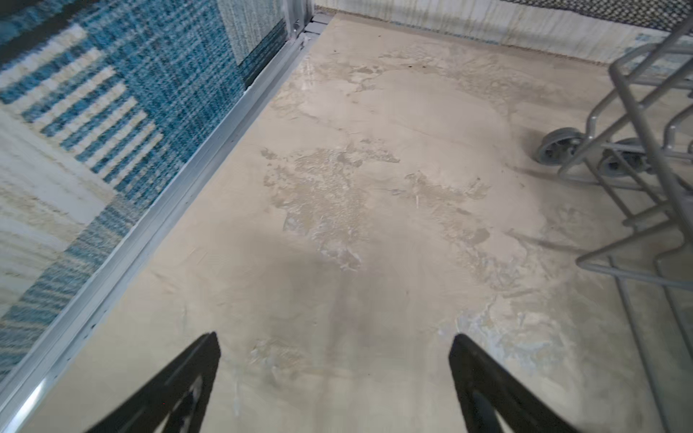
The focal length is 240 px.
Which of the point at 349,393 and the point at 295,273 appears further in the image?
the point at 295,273

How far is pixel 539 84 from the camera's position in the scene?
0.28m

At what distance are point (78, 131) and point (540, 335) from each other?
0.37m

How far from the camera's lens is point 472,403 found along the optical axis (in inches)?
3.31

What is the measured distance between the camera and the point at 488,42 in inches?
12.98

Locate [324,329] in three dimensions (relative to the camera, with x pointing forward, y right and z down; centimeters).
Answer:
(16.7, -0.6, 7.8)

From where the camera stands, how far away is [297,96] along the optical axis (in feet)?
0.92

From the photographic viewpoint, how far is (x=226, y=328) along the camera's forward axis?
16.9cm

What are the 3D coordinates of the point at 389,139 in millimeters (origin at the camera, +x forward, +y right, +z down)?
(248, 58, -67)

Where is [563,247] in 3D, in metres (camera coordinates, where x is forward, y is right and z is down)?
(0.192, 0.183, 0.029)

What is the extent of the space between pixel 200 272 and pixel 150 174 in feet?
0.47

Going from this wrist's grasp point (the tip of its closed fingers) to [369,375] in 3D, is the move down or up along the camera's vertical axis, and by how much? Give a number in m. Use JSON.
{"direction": "down", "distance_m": 0.048}

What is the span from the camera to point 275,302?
0.18 metres

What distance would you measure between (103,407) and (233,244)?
0.12 m

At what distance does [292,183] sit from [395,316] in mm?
135

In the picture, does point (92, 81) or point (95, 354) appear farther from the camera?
point (92, 81)

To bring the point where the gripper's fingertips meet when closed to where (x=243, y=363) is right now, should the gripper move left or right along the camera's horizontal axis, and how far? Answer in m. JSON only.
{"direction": "left", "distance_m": 0.058}

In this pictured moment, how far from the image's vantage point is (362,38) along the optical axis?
33.6 centimetres

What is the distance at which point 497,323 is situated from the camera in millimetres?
167

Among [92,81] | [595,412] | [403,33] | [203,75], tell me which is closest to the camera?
[595,412]

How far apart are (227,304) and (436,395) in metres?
0.15

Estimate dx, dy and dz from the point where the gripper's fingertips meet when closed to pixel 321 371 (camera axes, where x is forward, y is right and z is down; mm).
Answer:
(62, -6, 47)

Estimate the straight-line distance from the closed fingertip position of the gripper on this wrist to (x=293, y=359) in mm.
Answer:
81

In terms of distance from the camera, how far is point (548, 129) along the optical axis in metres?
0.25

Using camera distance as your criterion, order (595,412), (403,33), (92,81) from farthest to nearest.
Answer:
(403,33), (92,81), (595,412)

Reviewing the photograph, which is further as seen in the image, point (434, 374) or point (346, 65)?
point (346, 65)

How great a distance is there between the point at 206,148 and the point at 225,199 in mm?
128
